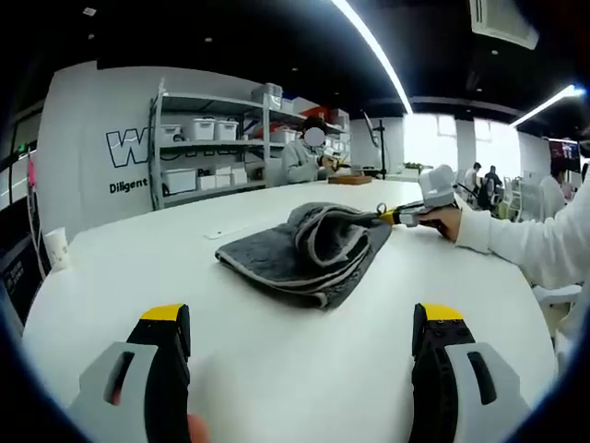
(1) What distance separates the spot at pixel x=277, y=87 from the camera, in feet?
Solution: Around 8.6 feet
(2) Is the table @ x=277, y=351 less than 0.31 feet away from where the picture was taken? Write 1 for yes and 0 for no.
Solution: 0
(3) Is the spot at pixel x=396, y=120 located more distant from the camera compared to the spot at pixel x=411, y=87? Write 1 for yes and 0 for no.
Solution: 1
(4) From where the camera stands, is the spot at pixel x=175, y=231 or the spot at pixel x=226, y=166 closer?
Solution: The spot at pixel x=175, y=231
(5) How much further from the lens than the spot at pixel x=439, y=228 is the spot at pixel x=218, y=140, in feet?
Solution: Around 5.5 feet
